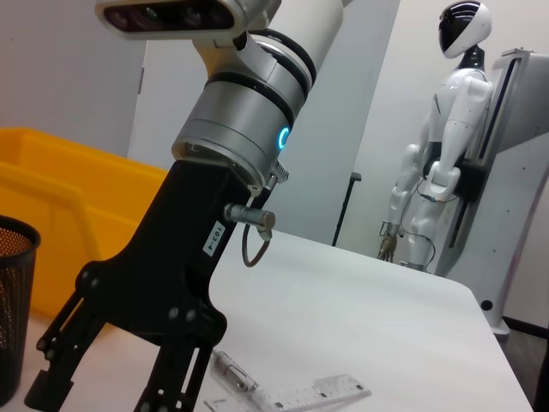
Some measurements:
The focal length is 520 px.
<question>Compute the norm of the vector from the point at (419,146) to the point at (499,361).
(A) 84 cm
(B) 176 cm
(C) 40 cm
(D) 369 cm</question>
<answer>B</answer>
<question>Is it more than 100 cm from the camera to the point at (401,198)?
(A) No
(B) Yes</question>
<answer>B</answer>
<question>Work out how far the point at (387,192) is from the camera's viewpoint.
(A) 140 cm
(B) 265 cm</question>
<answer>B</answer>
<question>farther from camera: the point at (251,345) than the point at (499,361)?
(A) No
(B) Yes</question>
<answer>A</answer>
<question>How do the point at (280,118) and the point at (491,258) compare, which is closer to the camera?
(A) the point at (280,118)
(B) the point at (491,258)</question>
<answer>A</answer>
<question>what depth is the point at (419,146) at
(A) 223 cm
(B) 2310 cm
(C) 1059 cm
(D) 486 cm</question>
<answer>A</answer>
